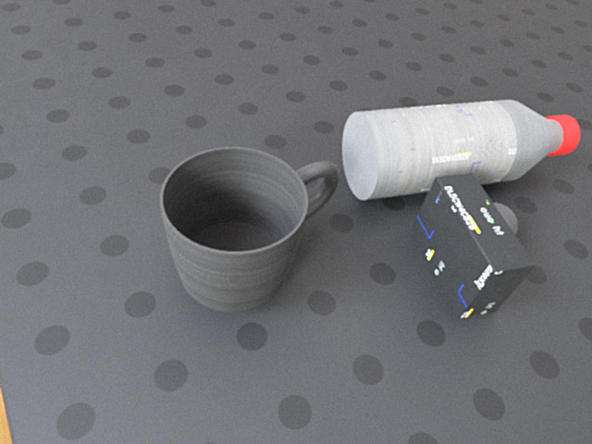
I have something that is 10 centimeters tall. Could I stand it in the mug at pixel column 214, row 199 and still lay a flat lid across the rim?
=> no
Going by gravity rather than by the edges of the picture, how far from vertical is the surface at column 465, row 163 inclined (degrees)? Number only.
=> 20
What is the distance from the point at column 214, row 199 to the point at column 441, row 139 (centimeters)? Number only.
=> 15
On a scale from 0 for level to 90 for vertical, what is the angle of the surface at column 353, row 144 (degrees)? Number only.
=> 90
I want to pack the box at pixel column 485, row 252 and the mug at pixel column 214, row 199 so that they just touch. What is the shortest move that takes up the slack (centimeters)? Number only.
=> 6
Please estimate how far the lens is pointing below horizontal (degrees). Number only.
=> 49
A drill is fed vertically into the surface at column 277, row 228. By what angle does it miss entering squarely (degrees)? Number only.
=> 83
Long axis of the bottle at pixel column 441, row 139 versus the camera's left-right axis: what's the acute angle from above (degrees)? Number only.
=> 16
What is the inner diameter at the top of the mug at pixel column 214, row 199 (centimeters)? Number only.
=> 7
